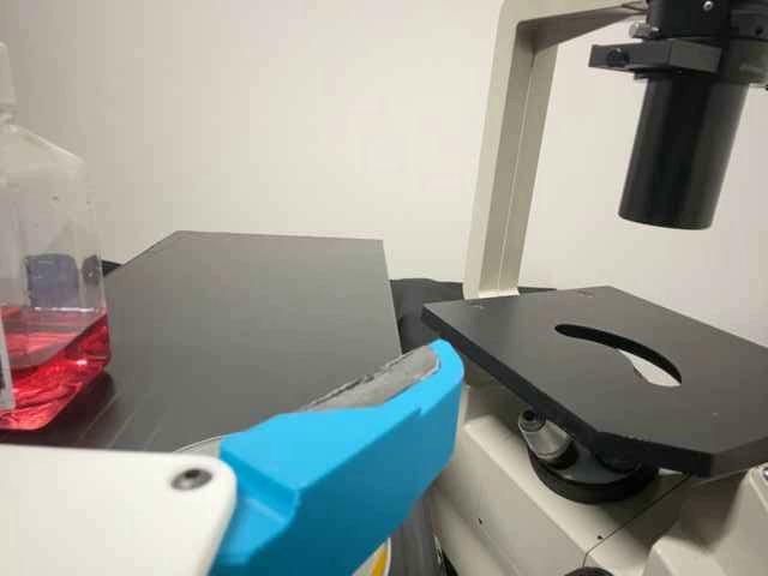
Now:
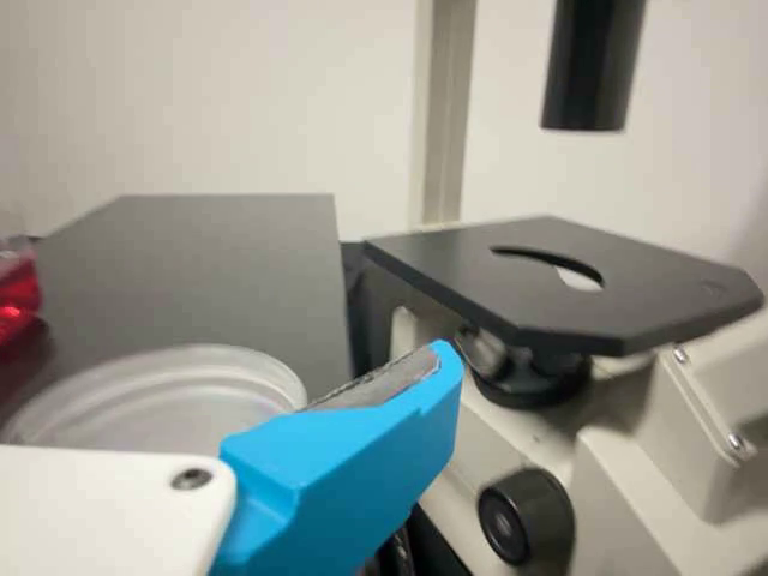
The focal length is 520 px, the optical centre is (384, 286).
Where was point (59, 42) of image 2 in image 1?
[127, 76]
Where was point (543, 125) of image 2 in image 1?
[622, 213]
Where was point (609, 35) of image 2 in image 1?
[700, 134]
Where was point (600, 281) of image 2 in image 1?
[677, 375]
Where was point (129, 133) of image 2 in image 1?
[184, 165]
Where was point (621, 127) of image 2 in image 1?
[707, 225]
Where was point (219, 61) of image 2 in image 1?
[276, 102]
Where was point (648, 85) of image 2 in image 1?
hidden
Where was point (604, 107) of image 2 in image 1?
[690, 206]
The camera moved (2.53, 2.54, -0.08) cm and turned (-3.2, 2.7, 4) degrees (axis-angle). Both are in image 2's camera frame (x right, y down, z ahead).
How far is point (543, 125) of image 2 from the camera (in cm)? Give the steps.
Match in image 1: (622, 213)
Lens distortion: small
Without the rotation = (622, 213) rotated by (3.2, -2.7, -4) degrees = (589, 169)
Disparity in x = 589 - 543 = 46 px
Pixels from centre = 589 - 384 = 205 px
Depth = (focal length * move right - pixels from centre * move ahead) / disparity = (520 * 2.53 - 205 * (-0.08)) / 46 = (1315.6 - (-16.4)) / 46 = 1332 / 46 = 29.0 cm
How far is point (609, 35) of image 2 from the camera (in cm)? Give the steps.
Match in image 1: (700, 134)
Lens distortion: small
Without the rotation = (700, 134) rotated by (3.2, -2.7, -4) degrees = (661, 86)
Disparity in x = 661 - 609 = 52 px
Pixels from centre = 661 - 384 = 277 px
Depth = (focal length * move right - pixels from centre * move ahead) / disparity = (520 * 2.53 - 277 * (-0.08)) / 52 = (1315.6 - (-22.16)) / 52 = 1337.76 / 52 = 25.7 cm
